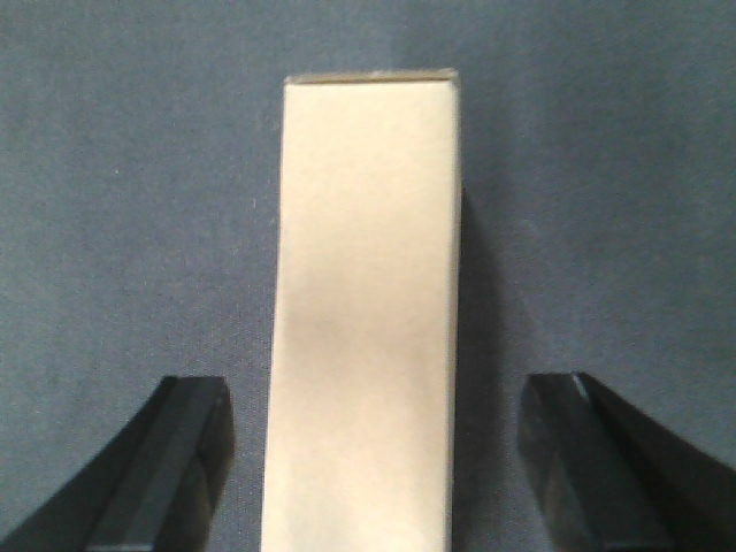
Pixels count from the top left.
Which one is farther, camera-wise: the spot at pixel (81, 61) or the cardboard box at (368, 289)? Farther: the spot at pixel (81, 61)
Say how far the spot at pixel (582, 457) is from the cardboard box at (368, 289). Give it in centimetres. I get 7.5 cm.
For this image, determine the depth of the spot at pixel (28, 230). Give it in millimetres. 377 mm, roughly.
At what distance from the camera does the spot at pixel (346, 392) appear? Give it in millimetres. 151 mm or so.
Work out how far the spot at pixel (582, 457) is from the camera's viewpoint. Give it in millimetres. Estimated at 84 mm.
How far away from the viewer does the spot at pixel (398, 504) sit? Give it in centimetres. Close to 15.7 cm.
